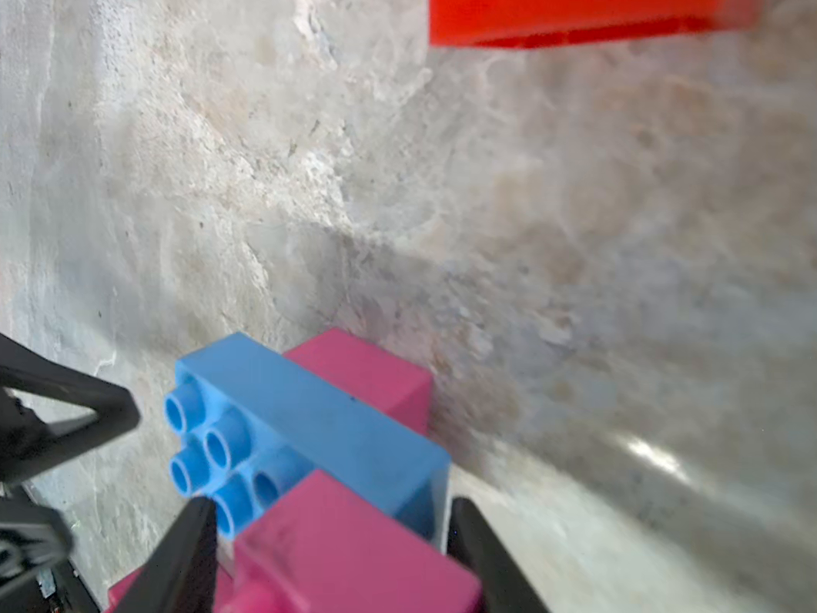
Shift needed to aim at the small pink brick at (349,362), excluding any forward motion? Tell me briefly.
Roughly 0.0 inches to the right and 0.3 inches up.
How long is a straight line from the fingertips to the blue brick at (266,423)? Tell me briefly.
I estimate 0.9 inches.
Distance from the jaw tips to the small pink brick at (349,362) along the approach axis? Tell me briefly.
1.3 inches in the pointing direction.
